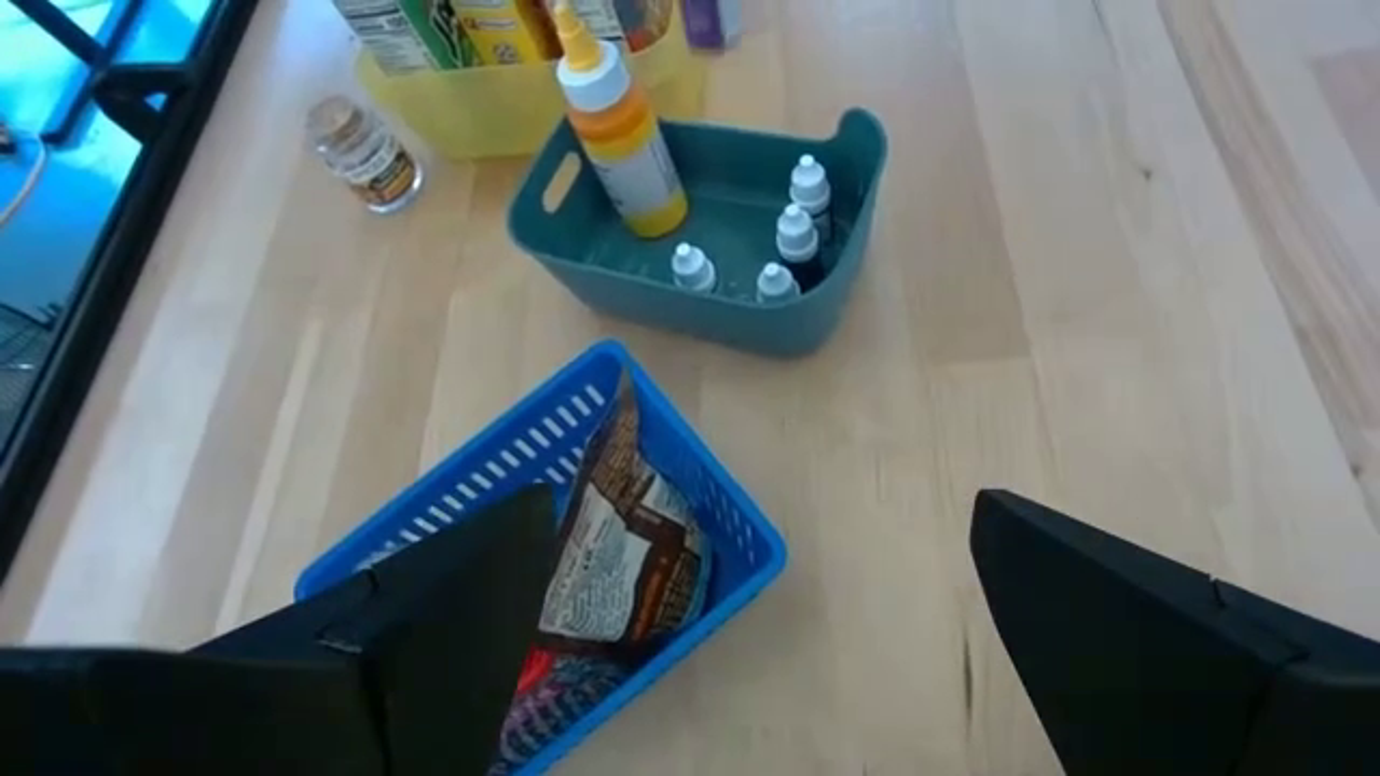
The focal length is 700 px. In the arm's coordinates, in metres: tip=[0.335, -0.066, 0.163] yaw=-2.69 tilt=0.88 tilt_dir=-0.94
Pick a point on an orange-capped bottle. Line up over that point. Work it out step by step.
Orange-capped bottle: at (615, 132)
Spot straight below the gripper: (826, 668)
Gap right in the image ≈ -0.066 m
Gap up in the image ≈ 0.209 m
Image right, in the arm's axes = (cos(yaw), sin(yaw)) = (cos(-2.69), sin(-2.69)) = (-0.900, -0.436)
Image up, in the arm's axes = (-sin(yaw), cos(yaw)) = (0.436, -0.900)
Move = gap right × image right + gap up × image up = -0.066 × (-0.900, -0.436) + 0.209 × (0.436, -0.900) = (0.151, -0.159) m
Target = tip + move = (0.335, -0.066) + (0.151, -0.159) = (0.486, -0.225) m
Length of the move = √(0.151² + (-0.159)²) = 0.219 m
Lined up already (within 0.02 m)? 0.219 ≥ 0.02, so no
